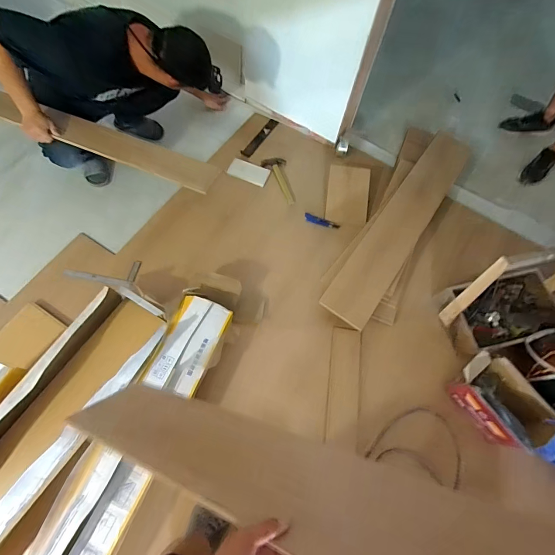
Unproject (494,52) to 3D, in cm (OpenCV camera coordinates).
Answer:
(133.2, -138.3, 200.5)

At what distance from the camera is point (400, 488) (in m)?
1.165

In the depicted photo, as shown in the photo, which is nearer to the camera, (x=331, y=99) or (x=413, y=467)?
(x=413, y=467)

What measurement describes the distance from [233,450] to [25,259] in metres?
1.255

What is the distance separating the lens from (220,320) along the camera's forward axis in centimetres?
118.3

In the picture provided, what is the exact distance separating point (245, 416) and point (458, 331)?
87.7 centimetres

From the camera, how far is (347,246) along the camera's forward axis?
1.401 meters

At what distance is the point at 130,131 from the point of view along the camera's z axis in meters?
1.476

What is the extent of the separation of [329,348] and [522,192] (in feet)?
4.262

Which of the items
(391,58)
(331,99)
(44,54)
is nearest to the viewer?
(44,54)

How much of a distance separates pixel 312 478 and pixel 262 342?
0.498 m

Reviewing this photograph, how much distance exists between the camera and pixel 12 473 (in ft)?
3.350

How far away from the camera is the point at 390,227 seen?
139.2 centimetres

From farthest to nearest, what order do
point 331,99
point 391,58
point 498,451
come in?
point 391,58, point 331,99, point 498,451

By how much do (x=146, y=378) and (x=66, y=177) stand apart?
3.583 feet

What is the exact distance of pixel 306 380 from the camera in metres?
1.248

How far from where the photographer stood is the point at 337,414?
3.960ft

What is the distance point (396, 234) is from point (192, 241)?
0.877 m

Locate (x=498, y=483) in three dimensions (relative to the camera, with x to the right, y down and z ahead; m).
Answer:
(0.752, 0.701, 1.114)

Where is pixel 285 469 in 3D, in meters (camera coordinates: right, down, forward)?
(0.027, 0.671, 1.140)

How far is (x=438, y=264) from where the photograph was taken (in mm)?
1432

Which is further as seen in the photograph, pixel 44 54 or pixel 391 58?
pixel 391 58

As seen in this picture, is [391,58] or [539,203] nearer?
[539,203]
